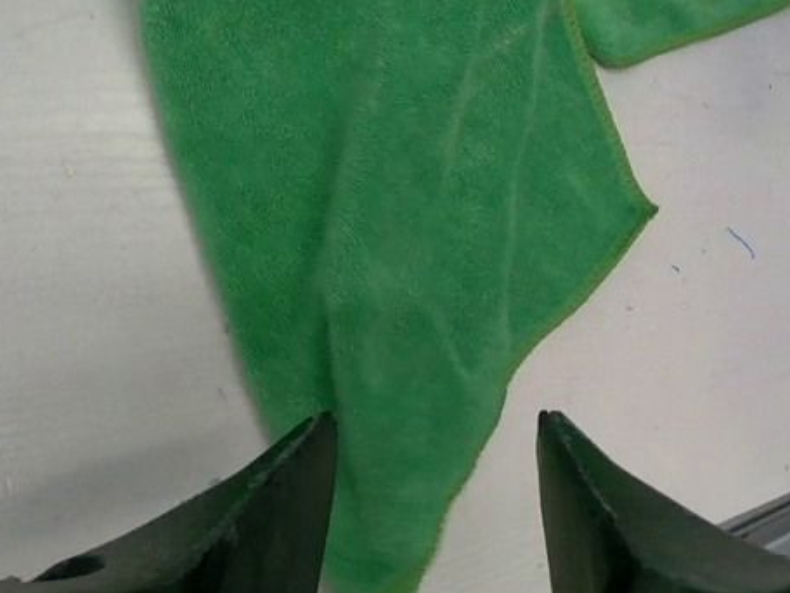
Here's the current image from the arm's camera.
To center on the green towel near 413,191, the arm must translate left.
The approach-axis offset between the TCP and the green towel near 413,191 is 10.3 cm.
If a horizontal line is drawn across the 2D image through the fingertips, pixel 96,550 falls below it.
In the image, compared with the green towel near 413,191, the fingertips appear lower.
